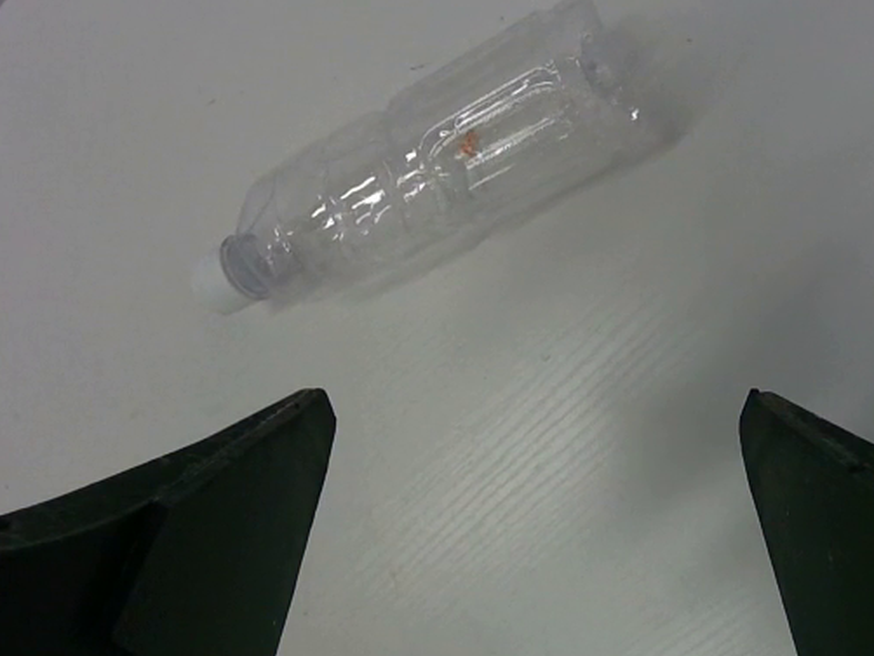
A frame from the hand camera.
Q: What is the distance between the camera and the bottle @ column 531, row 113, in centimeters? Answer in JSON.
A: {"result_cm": 30.9}
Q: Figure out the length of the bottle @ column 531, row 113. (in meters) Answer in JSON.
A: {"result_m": 0.216}
